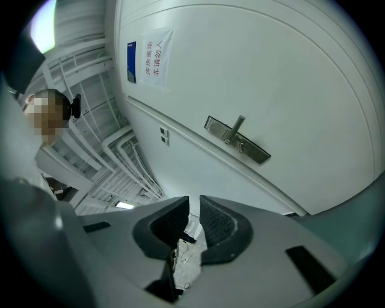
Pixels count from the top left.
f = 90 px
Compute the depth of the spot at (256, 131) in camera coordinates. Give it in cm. The spot at (256, 131) appears at a camera distance of 34.7 centimetres.
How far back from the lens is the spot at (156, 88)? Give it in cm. Seen from the camera, the spot at (156, 88) lies at a depth of 48.9 centimetres.
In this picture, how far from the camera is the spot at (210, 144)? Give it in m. From where the picture was taken, the spot at (210, 144) is about 0.580 metres away.
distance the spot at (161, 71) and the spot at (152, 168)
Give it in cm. The direct distance between the spot at (161, 71) and the spot at (152, 168) works out to 215.1 centimetres.
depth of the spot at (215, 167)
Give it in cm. The spot at (215, 167) sits 72.6 centimetres from the camera.
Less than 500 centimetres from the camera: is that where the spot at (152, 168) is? yes
